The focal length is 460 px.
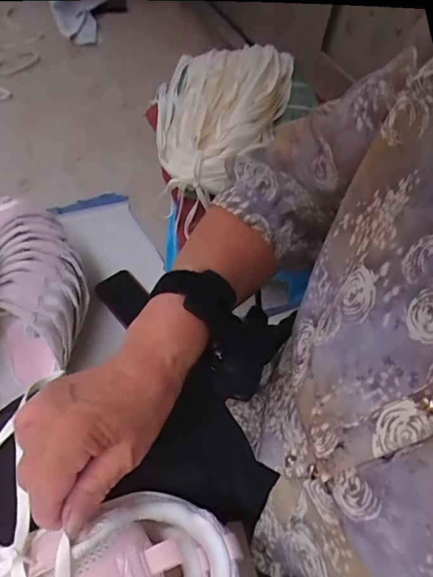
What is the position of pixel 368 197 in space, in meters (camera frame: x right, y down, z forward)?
(0.090, -0.055, 0.275)

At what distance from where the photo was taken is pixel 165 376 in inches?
11.26

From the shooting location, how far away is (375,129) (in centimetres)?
28.9

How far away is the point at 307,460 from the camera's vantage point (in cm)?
30.3

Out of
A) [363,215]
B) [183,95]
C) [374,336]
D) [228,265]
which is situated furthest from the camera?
[183,95]

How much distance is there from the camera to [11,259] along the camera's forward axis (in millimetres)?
800

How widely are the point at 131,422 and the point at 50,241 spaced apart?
65.2 cm

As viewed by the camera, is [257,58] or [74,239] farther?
[74,239]

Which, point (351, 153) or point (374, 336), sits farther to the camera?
point (351, 153)

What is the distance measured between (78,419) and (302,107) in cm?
66.1

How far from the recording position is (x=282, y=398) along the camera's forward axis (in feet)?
1.157

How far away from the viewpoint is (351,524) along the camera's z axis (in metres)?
0.241

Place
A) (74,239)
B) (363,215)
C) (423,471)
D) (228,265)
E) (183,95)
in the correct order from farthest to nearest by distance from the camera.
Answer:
(74,239) → (183,95) → (228,265) → (363,215) → (423,471)

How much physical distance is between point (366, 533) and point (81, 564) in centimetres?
17.1

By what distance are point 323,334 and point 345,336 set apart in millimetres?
14

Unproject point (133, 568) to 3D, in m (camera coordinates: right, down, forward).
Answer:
(-0.051, 0.171, 0.282)

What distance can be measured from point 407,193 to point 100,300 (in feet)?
2.614

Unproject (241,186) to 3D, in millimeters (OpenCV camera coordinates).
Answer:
(18, -76, 341)

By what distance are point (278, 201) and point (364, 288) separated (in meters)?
0.107

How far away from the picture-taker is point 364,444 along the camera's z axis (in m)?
0.231

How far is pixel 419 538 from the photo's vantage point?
8.39 inches

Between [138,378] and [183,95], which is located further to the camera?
[183,95]

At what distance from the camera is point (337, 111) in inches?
12.40
